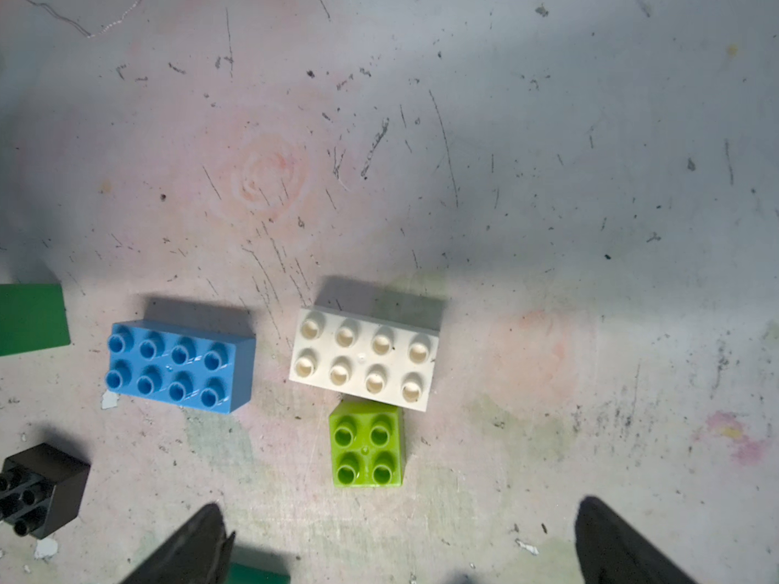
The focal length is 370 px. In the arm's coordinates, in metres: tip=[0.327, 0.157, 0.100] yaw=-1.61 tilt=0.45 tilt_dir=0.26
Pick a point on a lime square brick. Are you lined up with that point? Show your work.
Lime square brick: at (367, 448)
Where the gripper would land: (420, 407)
Offset right in the picture ≈ -0.023 m
Offset up in the picture ≈ -0.013 m
Picture right, in the arm's axes = (cos(yaw), sin(yaw)) = (cos(-1.61), sin(-1.61)) = (-0.039, -0.999)
Picture up, in the arm's axes = (-sin(yaw), cos(yaw)) = (0.999, -0.039)
Move = offset right · picture right + offset up · picture up = -0.023 · (-0.039, -0.999) + (-0.013) · (0.999, -0.039) = (-0.012, 0.023) m
Goal = tip + move = (0.327, 0.157) + (-0.012, 0.023) = (0.315, 0.180) m
Length of the move = √((-0.012)² + 0.023²) = 0.026 m
Lined up (within 0.02 m)? 0.026 ≥ 0.02, so no
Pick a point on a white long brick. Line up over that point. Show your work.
White long brick: at (365, 355)
Where the gripper would land: (420, 407)
Offset right in the picture ≈ -0.023 m
Offset up in the picture ≈ 0.026 m
Picture right, in the arm's axes = (cos(yaw), sin(yaw)) = (cos(-1.61), sin(-1.61)) = (-0.039, -0.999)
Picture up, in the arm's axes = (-sin(yaw), cos(yaw)) = (0.999, -0.039)
Move = offset right · picture right + offset up · picture up = -0.023 · (-0.039, -0.999) + 0.026 · (0.999, -0.039) = (0.027, 0.022) m
Goal = tip + move = (0.327, 0.157) + (0.027, 0.022) = (0.354, 0.179) m
Length of the move = √(0.027² + 0.022²) = 0.035 m
Already lined up (within 0.02 m)? 0.035 ≥ 0.02, so no
